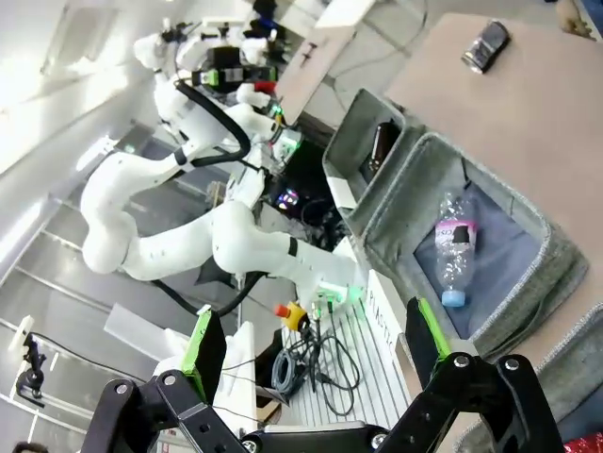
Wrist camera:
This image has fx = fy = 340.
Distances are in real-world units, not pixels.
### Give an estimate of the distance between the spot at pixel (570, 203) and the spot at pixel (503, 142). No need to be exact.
21 centimetres

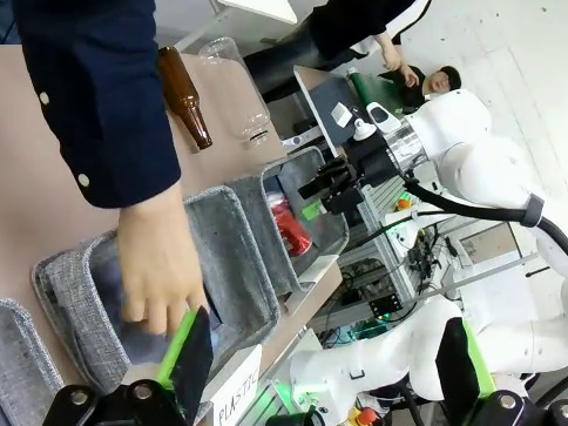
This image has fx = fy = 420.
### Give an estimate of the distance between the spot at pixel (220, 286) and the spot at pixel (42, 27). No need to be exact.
48 centimetres

